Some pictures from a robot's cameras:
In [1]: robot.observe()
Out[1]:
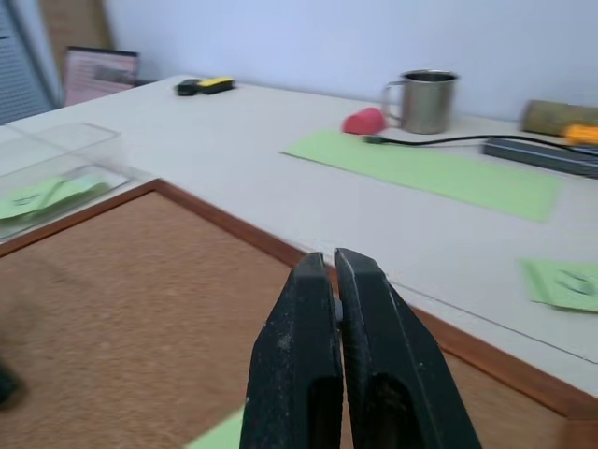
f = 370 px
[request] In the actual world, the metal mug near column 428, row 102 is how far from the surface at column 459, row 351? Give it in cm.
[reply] 38.4
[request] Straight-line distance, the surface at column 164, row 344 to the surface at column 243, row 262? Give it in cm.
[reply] 8.1
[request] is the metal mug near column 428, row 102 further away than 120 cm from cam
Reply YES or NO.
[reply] NO
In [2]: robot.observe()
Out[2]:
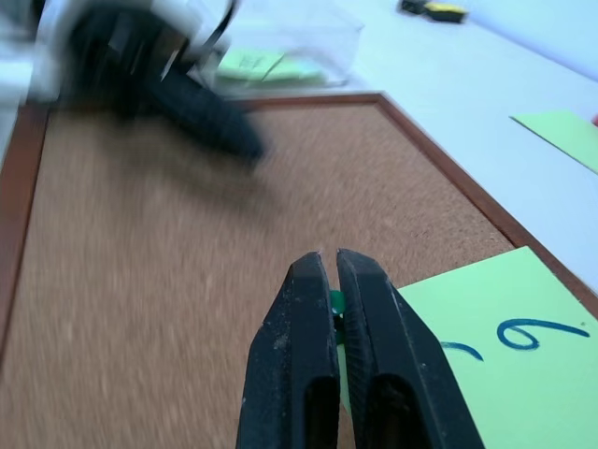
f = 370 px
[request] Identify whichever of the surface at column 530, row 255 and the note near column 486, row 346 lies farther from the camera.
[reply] surface at column 530, row 255
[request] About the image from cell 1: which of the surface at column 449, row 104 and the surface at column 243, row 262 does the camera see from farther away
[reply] surface at column 449, row 104
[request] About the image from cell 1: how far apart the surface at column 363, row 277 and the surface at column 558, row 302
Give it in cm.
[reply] 23.1
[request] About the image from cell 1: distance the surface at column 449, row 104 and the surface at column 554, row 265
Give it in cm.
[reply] 30.3
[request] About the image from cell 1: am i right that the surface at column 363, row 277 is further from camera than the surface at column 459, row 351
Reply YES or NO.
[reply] NO
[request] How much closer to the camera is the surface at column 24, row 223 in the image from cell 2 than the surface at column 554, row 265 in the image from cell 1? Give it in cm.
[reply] 10.0
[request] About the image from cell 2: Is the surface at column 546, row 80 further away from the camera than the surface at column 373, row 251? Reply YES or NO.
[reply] YES
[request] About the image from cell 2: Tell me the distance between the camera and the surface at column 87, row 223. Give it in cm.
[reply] 17.9
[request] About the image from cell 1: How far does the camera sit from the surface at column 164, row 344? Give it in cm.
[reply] 21.2
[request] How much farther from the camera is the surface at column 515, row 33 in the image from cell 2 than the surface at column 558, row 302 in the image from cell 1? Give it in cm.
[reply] 39.6
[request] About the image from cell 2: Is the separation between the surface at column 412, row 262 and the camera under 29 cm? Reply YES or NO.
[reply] YES
